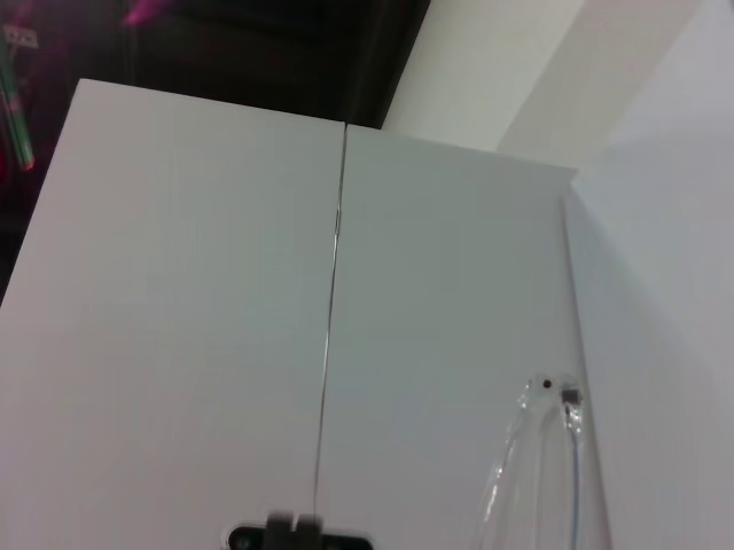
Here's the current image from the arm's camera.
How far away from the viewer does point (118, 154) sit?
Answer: approximately 94.0 cm
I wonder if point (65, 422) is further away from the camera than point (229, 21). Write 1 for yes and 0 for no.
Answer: 0
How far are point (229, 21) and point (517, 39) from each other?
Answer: approximately 170.2 cm
